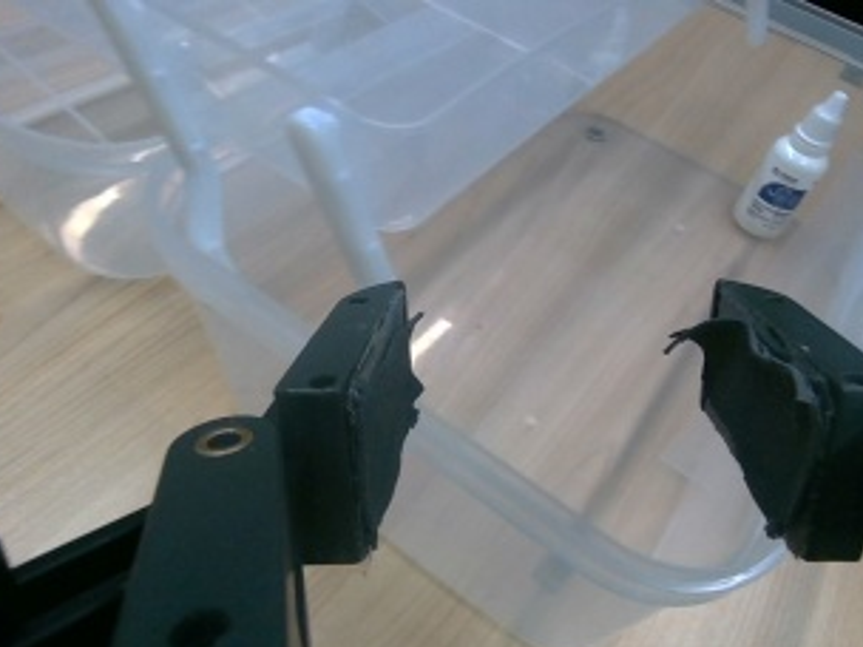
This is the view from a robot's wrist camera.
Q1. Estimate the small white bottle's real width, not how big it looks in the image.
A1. 2.8 cm

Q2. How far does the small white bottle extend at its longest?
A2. 8.2 cm

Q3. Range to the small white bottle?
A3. 32.2 cm

